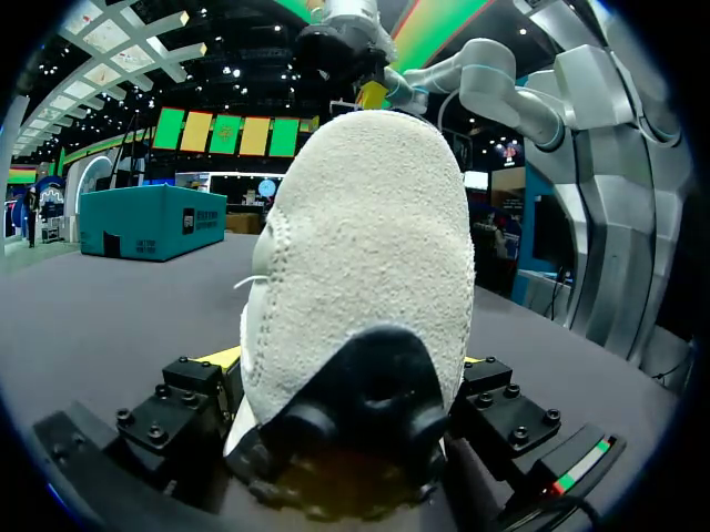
ok so the point at (216, 108) and the point at (247, 267), which one is further away from the camera in this shot
Answer:
the point at (216, 108)
distance camera the point at (304, 331)
Round it. Spell it out.
Answer:
five centimetres
I need to know which of the point at (224, 182) and the point at (477, 356) is farther from the camera.
Answer:
the point at (224, 182)
What distance is the point at (152, 213) from the camera at? Round it. Spell it out.
Answer:
thirty-one centimetres
What is the depth value of the point at (318, 254)? Round it. Spell it out.
Answer:
five centimetres
